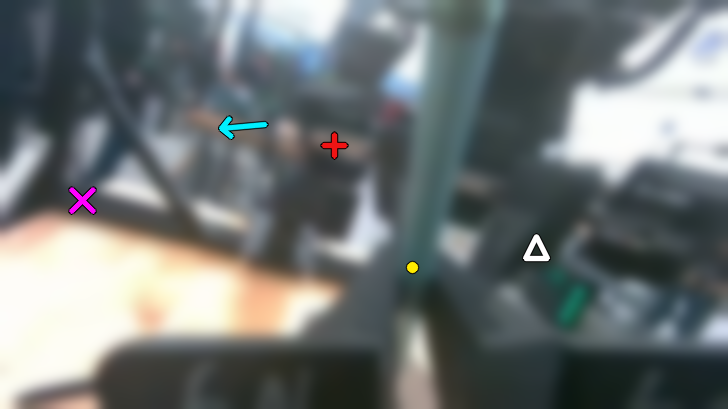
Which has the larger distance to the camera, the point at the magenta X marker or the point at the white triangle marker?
point at the magenta X marker
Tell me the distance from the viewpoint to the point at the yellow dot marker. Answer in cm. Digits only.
8.1
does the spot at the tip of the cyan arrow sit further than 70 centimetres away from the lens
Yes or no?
Yes.
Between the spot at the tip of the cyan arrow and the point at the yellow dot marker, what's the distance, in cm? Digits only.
178.6
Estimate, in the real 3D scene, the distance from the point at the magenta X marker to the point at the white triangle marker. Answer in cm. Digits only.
65.6
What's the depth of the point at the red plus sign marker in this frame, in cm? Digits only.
19.4
